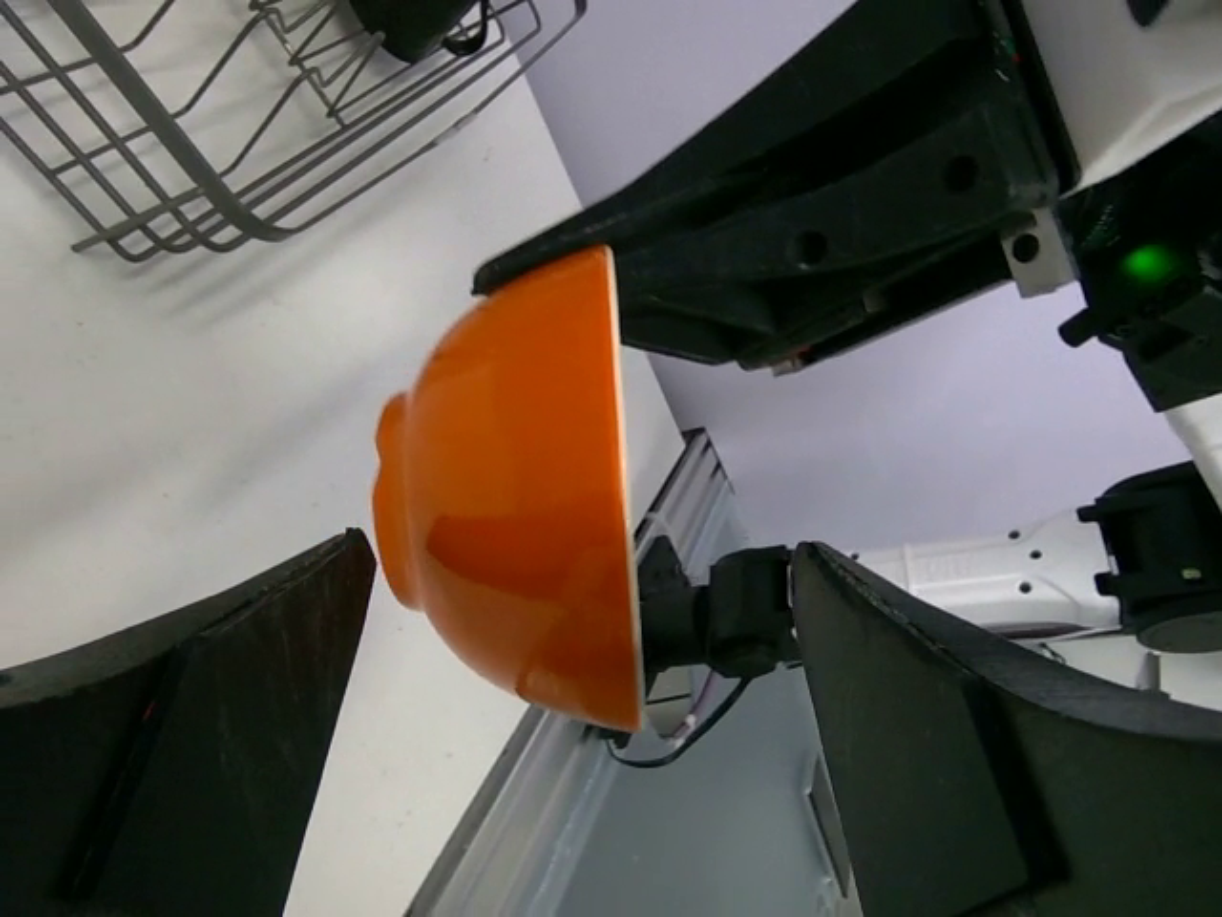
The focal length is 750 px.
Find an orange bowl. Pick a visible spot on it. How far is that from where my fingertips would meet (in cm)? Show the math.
Where the fingertips would meet: pixel (578, 552), depth ≈ 14.9 cm
Orange bowl: pixel (503, 530), depth ≈ 13.9 cm
Ahead = object depth − fingertip depth = 13.9 − 14.9 = -1.0 cm
Right of the fingertips ≈ -1.4 cm
Down from the fingertips ≈ -0.5 cm
Straight-line distance = √(ahead² + right² + down²) = √((-1.0)² + (-1.4)² + (-0.5)²) = 1.8 cm
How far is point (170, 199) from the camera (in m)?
0.340
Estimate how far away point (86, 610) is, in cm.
28.5
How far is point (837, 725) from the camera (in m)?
0.122
